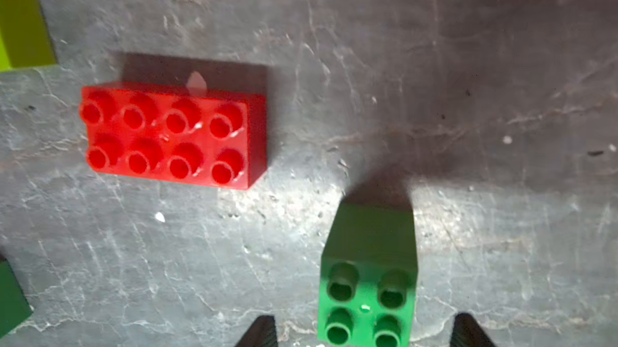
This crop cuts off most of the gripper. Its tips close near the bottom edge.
**Question:** From the wrist camera view, how far is the red oblong brick seen at (173, 135) from the fingertips in centimetres?
**Answer:** 9.0 cm

**Question:** How far must the end effector move forward until its tips are level with the dark-green square brick seen at (365, 304) in centimetres?
**Answer:** 1.8 cm

**Question:** Relative to my fingertips, how far to the side is the dark-green square brick seen at (365, 304) in centimetres?
**Answer:** 0.1 cm right

